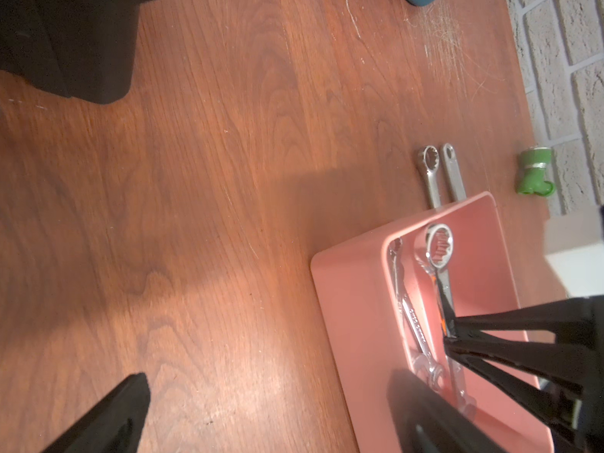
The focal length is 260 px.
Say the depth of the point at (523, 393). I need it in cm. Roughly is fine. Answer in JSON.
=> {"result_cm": 20}
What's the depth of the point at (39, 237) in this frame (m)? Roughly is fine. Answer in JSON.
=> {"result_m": 0.12}
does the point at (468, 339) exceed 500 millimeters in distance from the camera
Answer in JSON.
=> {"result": false}
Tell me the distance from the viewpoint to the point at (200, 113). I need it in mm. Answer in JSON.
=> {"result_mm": 184}
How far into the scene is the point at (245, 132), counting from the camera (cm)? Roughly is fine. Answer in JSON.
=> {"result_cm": 20}
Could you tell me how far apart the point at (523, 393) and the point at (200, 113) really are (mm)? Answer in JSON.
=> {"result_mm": 299}
